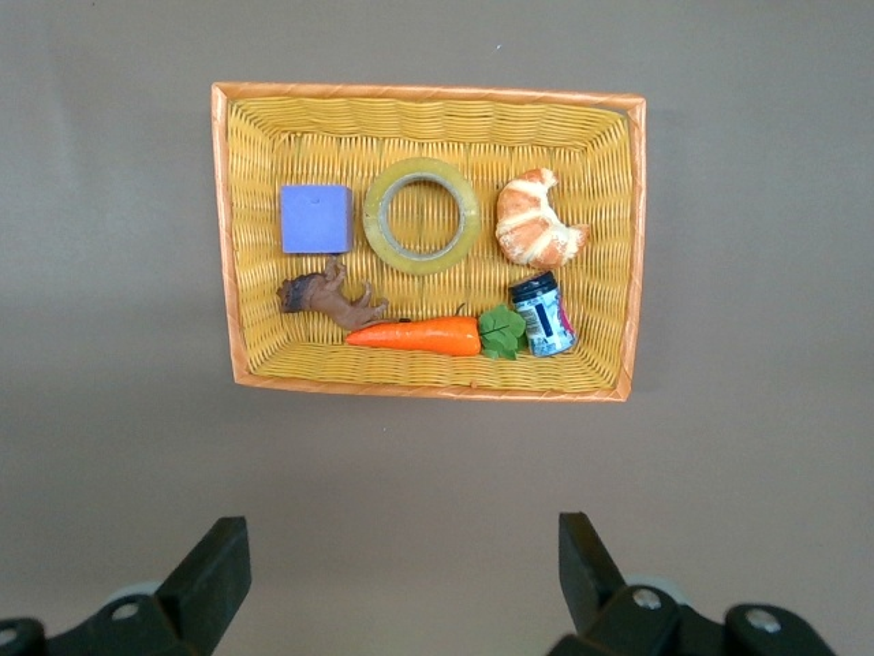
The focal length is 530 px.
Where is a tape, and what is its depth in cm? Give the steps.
Pixel: (414, 170)
Opposite edges: (421, 157), (421, 275)
Size in the image = 275 - 157 = 118 px
True size ≈ 11.1 cm
Depth = focal length * true size / size in the image = 530 * 11.1 / 118 = 49.9 cm
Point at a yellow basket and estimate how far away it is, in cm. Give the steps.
Pixel: (280, 135)
Opposite edges: (222, 237), (642, 247)
Size in the image = sqrt((642 - 222)^2 + (247 - 237)^2) = 420 px
True size ≈ 39.4 cm
Depth = focal length * true size / size in the image = 530 * 39.4 / 420 = 49.7 cm
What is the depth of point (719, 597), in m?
0.620
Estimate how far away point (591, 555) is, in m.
0.123
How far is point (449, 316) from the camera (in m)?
0.562
